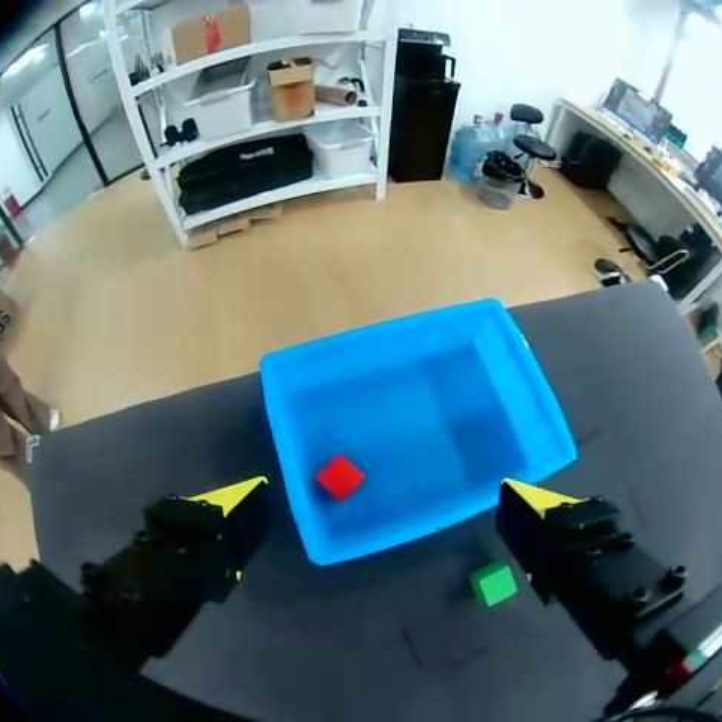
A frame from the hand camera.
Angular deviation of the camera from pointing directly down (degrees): 27
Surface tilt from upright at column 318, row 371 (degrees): 5
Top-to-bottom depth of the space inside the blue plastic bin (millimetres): 70
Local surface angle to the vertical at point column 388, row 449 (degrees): 88
